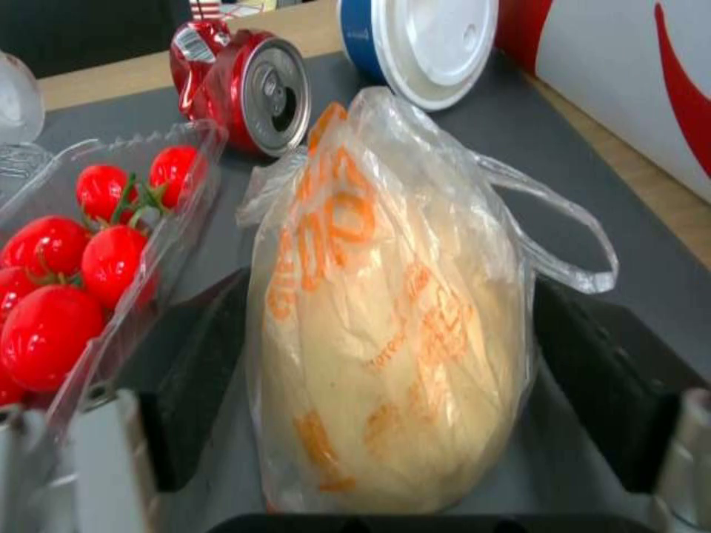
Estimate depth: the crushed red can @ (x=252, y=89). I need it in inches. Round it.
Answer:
8 inches
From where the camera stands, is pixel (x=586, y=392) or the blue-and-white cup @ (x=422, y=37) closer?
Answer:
pixel (x=586, y=392)
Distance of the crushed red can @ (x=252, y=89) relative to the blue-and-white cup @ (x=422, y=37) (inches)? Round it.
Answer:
4 inches
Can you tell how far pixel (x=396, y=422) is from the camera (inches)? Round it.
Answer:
3 inches
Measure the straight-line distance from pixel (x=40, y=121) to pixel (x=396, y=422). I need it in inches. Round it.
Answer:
17 inches
